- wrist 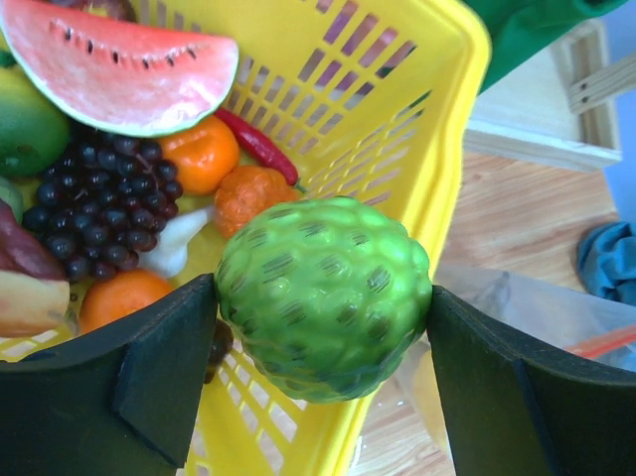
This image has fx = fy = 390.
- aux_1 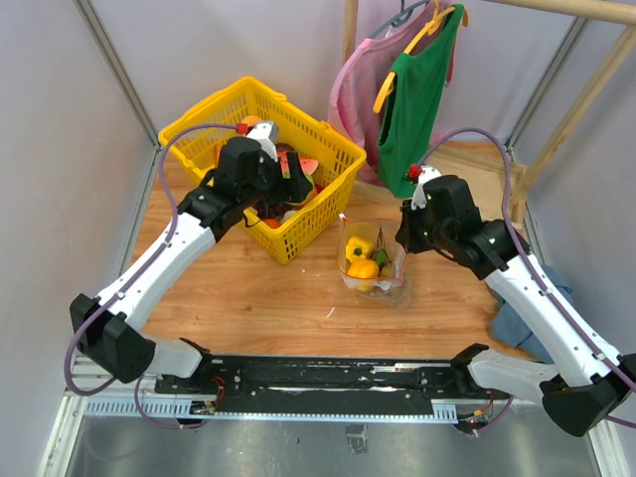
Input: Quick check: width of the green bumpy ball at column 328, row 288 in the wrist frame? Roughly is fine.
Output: ~7 cm
